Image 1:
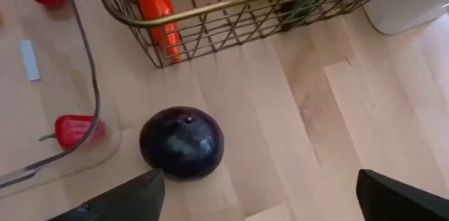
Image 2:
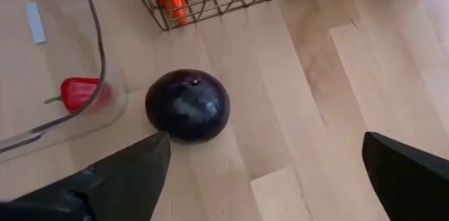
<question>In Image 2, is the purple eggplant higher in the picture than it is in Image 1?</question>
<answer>yes</answer>
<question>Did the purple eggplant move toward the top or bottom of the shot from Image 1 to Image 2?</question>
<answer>top</answer>
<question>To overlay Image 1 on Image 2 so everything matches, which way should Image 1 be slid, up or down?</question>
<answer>up</answer>
